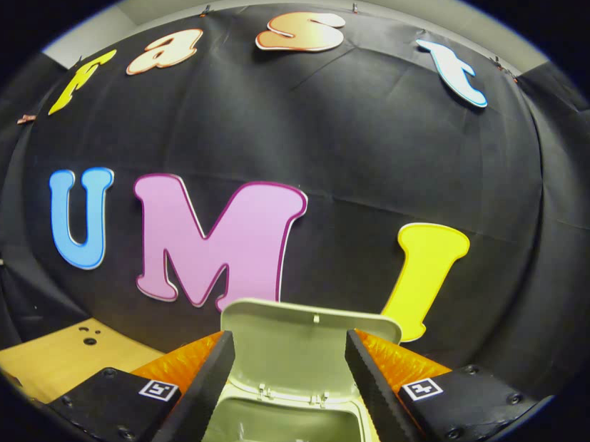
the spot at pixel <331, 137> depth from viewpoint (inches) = 14.1
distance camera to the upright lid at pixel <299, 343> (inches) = 7.6
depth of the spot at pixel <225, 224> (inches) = 14.9
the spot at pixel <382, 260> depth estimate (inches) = 14.6
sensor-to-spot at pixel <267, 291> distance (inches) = 15.5
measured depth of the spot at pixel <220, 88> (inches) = 14.0
